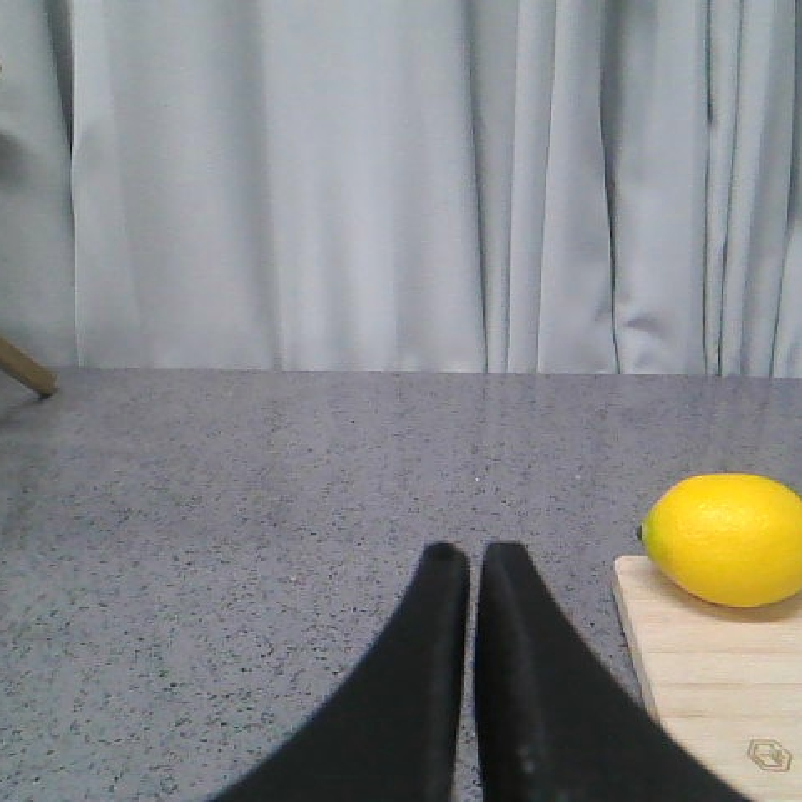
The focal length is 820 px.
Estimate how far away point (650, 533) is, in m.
0.422
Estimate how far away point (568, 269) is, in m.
0.730
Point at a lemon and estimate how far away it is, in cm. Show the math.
Position in the image: (736, 537)
Endpoints: (693, 595), (778, 481)
Apparent size = √((778 − 693)² + (595 − 481)²) = 142 px
Actual size ≈ 7.2 cm
Depth = focal length × actual size / apparent size = 820 × 7.2 / 142 = 41.6 cm
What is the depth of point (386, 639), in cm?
8.6
